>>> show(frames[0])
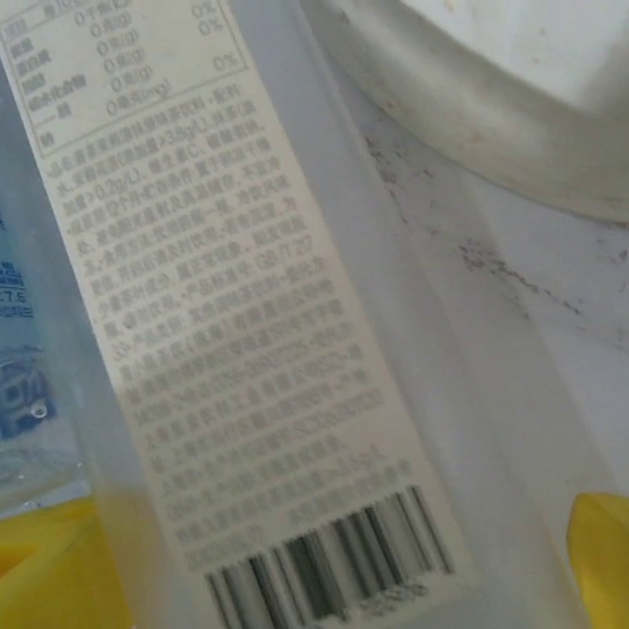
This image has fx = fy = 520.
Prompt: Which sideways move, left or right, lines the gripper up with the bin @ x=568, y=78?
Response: right

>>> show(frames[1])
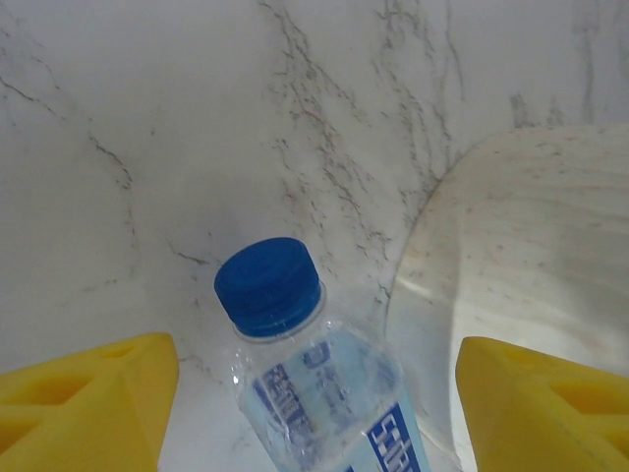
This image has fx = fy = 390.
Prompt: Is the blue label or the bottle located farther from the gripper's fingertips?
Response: the blue label

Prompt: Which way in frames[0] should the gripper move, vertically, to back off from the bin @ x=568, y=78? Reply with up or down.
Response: down

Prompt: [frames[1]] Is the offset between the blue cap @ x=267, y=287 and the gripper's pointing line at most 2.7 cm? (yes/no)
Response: yes

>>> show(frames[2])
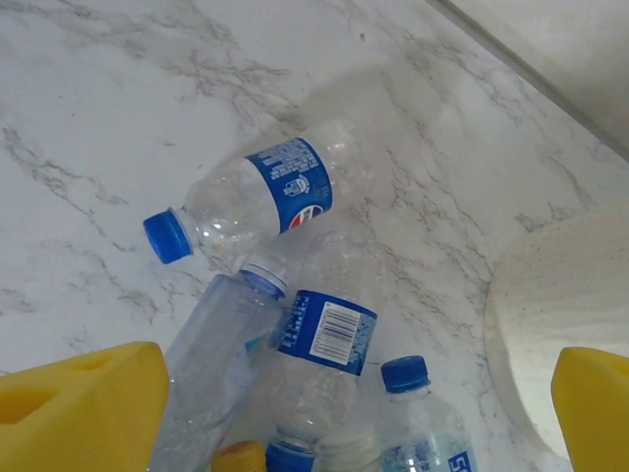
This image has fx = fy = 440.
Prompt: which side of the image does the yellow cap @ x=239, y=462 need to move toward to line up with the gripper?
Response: right

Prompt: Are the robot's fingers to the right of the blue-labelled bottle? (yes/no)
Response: no

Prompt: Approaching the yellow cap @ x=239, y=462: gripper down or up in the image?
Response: down

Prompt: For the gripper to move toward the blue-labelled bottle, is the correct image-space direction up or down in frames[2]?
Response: down

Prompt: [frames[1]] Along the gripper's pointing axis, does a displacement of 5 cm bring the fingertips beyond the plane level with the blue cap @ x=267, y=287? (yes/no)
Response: yes

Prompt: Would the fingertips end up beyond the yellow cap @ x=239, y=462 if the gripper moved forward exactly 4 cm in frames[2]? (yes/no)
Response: no

